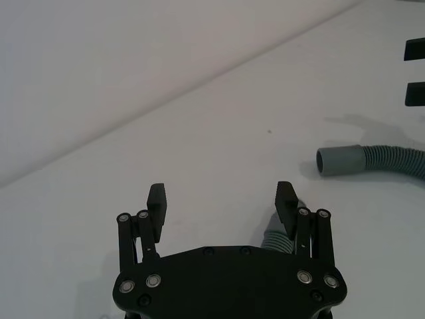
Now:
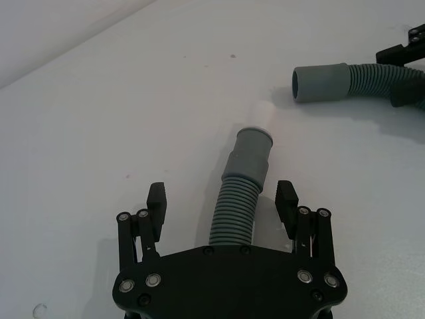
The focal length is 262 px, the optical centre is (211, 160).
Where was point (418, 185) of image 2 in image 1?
out of view
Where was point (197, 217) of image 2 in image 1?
hidden
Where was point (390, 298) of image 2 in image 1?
out of view
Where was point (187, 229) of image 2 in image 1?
hidden
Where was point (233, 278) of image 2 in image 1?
on the gripper
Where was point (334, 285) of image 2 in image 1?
on the gripper
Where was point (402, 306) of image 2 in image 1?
out of view
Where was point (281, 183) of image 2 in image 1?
on the gripper
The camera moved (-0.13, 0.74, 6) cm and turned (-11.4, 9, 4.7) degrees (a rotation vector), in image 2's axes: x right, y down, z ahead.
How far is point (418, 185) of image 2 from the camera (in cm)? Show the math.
In image 1: out of view, so can't triangulate
Depth by eye ≈ 17.1 cm
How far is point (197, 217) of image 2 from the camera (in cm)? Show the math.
In image 1: hidden, so can't triangulate
Depth by eye ≈ 16.9 cm
